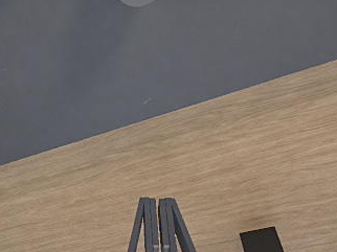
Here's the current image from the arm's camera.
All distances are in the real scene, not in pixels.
What is the Euclidean distance between the point at column 143, row 63 and the point at column 292, row 29?

Around 0.18 m, point to point.

The point at column 226, row 23 vs the point at column 68, row 227: is the first one nearer the camera? Write 1 for yes and 0 for no.

1

State how much farther from the camera the point at column 204, row 221 is than the point at column 305, row 17.

About 1.39 m further away.

Report the depth value at the point at column 292, row 29.

Approximately 0.46 m.

What's the depth of the point at column 143, row 63 in this frame?

That's 0.47 m.

How far does the point at column 105, row 241 lie from the point of view of this shot?

I'd estimate 1.91 m.

